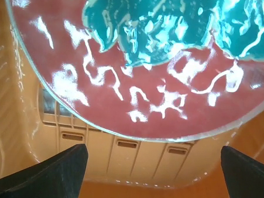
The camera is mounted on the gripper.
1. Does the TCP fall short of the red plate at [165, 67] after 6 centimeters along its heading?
yes
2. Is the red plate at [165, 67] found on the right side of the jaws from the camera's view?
yes
